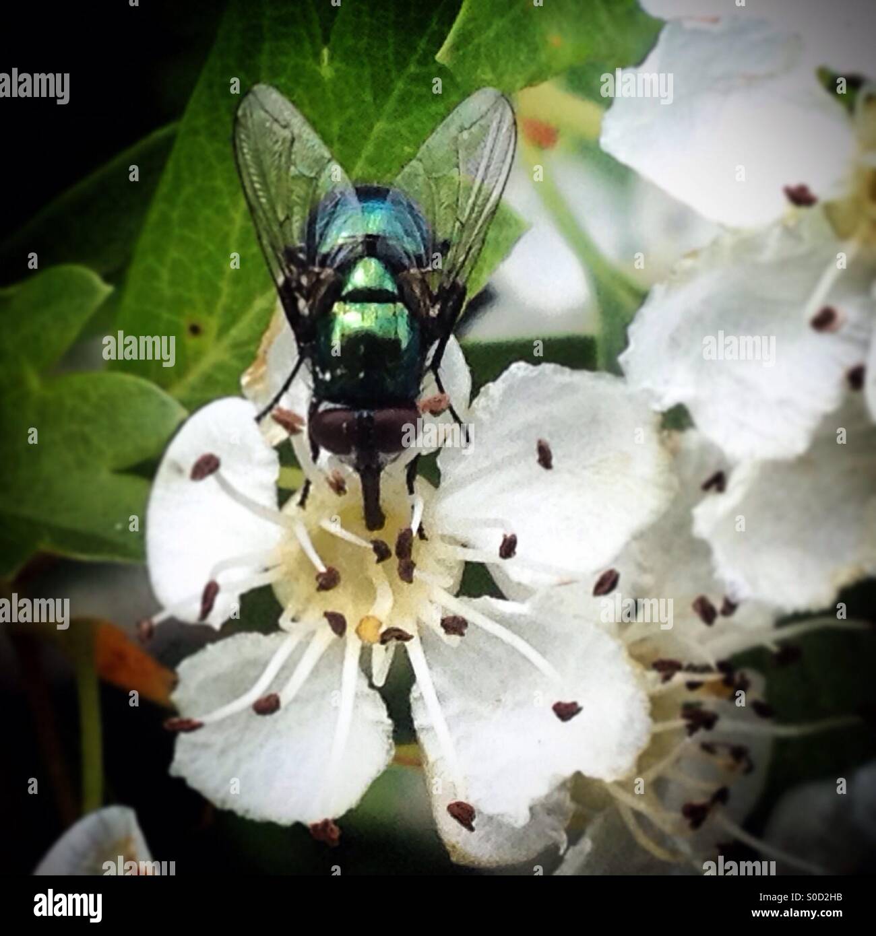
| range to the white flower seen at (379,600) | 0.059 m |
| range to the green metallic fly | 0.056 m |
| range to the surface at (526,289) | 0.059 m |
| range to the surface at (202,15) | 0.062 m |
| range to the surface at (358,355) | 0.056 m |
